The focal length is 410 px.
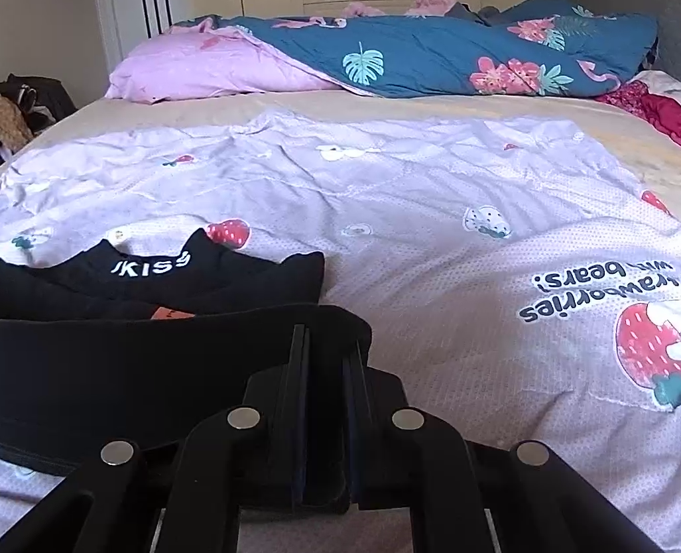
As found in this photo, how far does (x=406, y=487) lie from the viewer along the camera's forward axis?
0.212 ft

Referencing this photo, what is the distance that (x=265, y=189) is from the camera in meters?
0.539

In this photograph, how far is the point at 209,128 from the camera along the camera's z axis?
0.722m

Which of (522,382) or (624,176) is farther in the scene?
(624,176)

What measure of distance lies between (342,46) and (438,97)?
11.47 inches

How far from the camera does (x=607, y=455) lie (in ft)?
0.669

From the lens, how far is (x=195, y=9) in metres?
2.154

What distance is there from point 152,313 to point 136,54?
123.2cm

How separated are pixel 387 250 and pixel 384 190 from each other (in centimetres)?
13.4

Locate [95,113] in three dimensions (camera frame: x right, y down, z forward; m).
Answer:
(-0.843, -0.542, 1.130)

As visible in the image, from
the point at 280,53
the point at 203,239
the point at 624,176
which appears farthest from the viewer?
the point at 280,53

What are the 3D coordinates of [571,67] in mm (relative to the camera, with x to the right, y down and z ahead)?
(641, -549, 873)

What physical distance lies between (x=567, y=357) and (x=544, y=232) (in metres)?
0.160

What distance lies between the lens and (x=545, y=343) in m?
0.297

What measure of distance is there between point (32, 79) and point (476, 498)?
2673 mm

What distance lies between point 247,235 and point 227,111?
25.64 inches

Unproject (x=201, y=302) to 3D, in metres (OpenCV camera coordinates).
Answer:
(-0.122, 0.024, 0.344)

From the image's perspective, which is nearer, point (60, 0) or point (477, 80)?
point (477, 80)

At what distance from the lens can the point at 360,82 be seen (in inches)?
37.59

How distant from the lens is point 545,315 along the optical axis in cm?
32.4

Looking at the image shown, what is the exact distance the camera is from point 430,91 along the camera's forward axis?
93.2cm

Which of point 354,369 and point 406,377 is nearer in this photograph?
point 354,369

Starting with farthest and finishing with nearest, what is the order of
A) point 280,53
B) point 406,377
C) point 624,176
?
1. point 280,53
2. point 624,176
3. point 406,377
